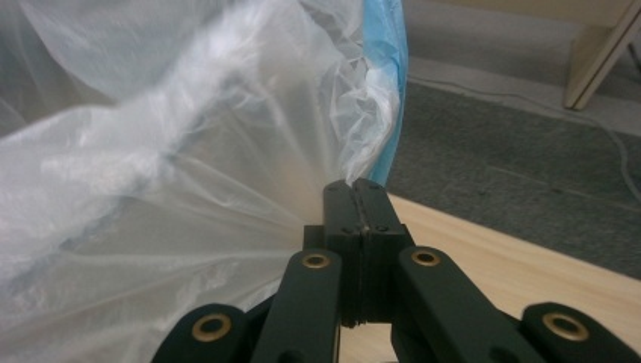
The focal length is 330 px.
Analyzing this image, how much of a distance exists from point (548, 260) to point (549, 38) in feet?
5.791

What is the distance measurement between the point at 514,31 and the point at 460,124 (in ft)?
2.631

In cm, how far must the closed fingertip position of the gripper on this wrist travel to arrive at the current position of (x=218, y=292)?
16.0

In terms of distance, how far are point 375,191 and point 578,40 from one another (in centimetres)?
188.4

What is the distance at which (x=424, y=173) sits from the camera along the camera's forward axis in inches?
45.79

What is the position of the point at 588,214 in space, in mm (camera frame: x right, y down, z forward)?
(846, 97, 1021)

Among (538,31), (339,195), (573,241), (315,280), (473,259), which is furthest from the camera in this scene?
(538,31)

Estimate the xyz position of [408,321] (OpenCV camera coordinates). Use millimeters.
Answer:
(20, 30, 72)

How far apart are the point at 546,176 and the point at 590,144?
24.5 centimetres

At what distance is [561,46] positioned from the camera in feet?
5.098

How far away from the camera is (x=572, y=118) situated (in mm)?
1265

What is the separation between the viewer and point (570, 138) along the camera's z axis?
1.207 meters

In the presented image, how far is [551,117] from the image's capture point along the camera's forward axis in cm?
127.8

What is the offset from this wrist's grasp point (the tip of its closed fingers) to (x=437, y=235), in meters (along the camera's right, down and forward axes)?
(0.112, 0.045, 0.222)

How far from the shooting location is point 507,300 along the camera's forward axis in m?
0.292

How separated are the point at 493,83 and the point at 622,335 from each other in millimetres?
1385

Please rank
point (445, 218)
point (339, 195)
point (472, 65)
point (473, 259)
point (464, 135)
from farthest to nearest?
point (472, 65) → point (464, 135) → point (445, 218) → point (473, 259) → point (339, 195)

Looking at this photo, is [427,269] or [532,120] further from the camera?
[532,120]

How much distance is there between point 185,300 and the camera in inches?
9.18

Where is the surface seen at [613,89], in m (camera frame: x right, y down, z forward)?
(1.211, -0.384, 1.344)

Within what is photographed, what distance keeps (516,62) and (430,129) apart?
63.0 centimetres

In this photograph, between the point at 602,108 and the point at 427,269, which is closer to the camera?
the point at 427,269

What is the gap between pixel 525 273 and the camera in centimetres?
30.5

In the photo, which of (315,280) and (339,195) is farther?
(339,195)

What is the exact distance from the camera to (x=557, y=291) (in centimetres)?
29.3

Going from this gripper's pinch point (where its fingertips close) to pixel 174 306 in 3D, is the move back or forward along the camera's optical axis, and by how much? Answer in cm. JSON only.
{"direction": "forward", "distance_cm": 12.2}

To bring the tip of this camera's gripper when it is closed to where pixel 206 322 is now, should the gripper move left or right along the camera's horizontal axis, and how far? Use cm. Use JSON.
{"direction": "left", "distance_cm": 2.9}
